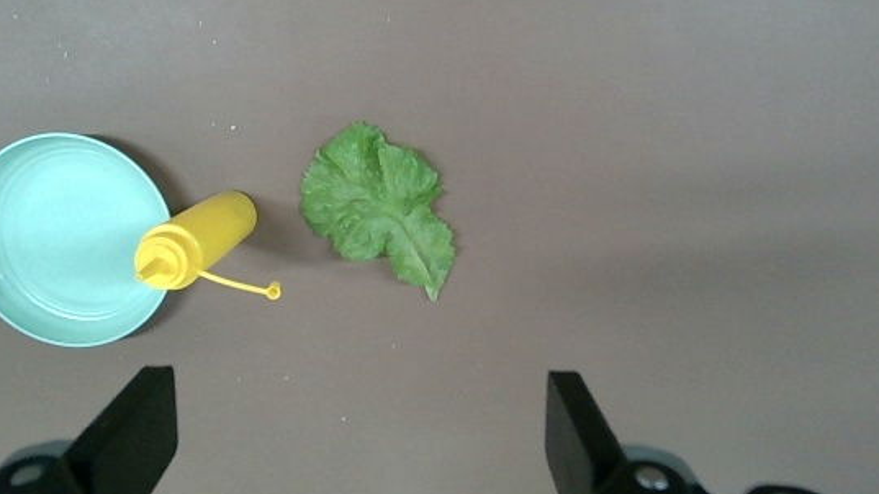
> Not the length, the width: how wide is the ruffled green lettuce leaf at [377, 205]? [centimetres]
14.2 centimetres
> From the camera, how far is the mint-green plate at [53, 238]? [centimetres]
58.4 centimetres
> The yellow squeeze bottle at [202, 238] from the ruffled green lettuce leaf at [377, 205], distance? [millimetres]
160 millimetres
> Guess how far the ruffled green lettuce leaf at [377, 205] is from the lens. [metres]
0.558 metres
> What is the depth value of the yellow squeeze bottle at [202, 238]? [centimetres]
45.4 centimetres
